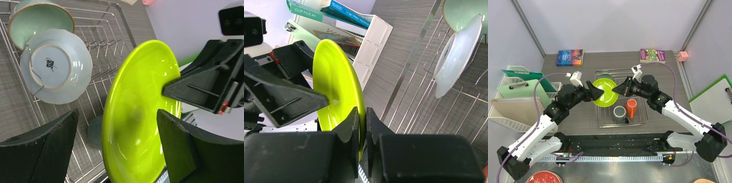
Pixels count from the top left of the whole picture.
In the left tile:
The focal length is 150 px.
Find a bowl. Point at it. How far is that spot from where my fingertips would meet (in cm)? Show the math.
Where the fingertips would meet: at (118, 110), depth ≈ 14.9 cm
Bowl: at (37, 19), depth ≈ 27.2 cm
Ahead = object depth − fingertip depth = 27.2 − 14.9 = 12.3 cm
Right of the fingertips ≈ -15.3 cm
Down from the fingertips ≈ -15.1 cm
Straight-line distance = √(ahead² + right² + down²) = √(12.3² + (-15.3)² + (-15.1)²) = 24.8 cm
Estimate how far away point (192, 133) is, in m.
0.082
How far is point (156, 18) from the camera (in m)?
0.817
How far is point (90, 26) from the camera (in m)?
0.478
